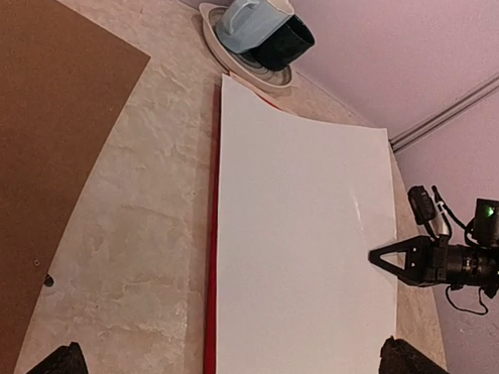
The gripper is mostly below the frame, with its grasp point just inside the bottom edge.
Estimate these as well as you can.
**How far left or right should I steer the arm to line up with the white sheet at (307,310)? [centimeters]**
That's 9.2 centimeters to the right.

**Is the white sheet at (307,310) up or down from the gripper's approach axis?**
You'd move down.

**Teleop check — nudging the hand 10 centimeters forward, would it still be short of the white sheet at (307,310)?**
Yes

